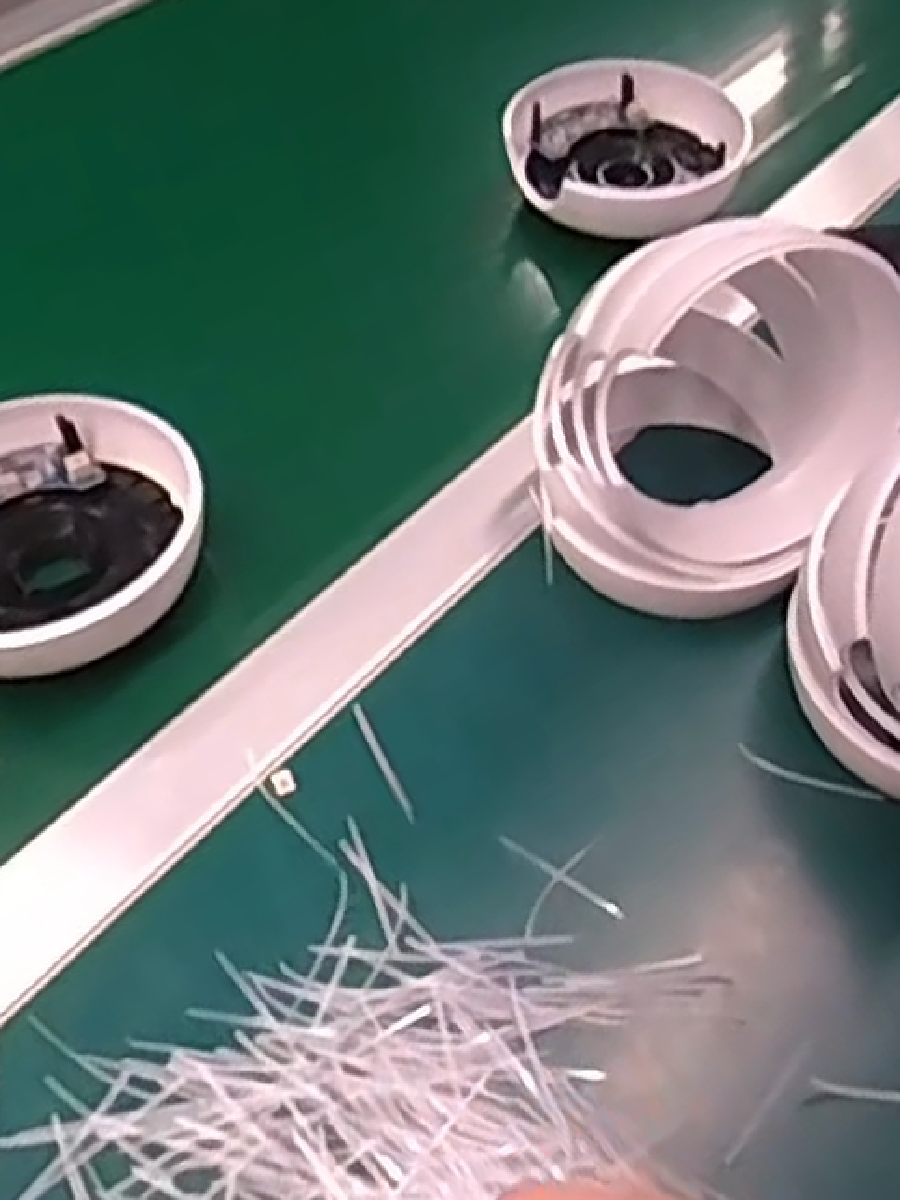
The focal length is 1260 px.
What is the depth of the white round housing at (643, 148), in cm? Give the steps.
Opposite edges: (503, 147), (751, 147)
True size ≈ 11.9 cm
Size in pixels = 751 - 503 = 248 px
Distance from the camera = focal length * true size / size in pixels = 1260 * 11.9 / 248 = 60.5 cm
